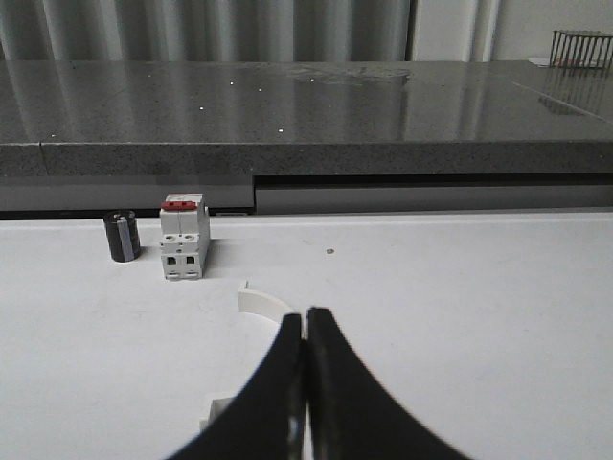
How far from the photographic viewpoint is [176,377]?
348 mm

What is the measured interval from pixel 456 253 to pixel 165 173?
33.1 centimetres

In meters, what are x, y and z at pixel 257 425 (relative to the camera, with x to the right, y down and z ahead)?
(-0.007, 0.030, 0.069)

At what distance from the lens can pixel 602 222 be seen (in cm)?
56.5

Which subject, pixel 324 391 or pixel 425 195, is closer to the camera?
pixel 324 391

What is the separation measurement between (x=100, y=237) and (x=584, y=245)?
1.745 feet

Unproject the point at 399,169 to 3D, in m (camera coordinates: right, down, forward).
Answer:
(0.111, -0.057, 0.541)

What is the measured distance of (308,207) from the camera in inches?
22.63

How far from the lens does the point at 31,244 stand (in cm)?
51.3

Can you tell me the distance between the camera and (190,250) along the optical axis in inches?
17.18

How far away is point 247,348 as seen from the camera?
0.375 m

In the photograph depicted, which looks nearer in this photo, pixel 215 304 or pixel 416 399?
pixel 416 399

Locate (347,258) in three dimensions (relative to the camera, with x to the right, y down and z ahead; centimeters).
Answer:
(4.6, 4.1, 49.2)

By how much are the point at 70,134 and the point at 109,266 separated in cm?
17.4

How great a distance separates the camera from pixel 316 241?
52.1 cm

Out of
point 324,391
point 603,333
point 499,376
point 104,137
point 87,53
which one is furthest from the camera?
point 87,53

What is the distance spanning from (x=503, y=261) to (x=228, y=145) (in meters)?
0.315

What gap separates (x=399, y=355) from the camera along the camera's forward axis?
0.368 metres

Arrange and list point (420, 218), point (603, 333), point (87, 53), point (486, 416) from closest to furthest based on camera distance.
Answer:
point (486, 416) → point (603, 333) → point (420, 218) → point (87, 53)

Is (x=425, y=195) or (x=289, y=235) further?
(x=425, y=195)

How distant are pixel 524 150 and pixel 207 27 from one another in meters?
0.810

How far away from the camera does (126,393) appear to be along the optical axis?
1.094 ft

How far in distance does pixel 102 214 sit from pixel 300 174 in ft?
0.795
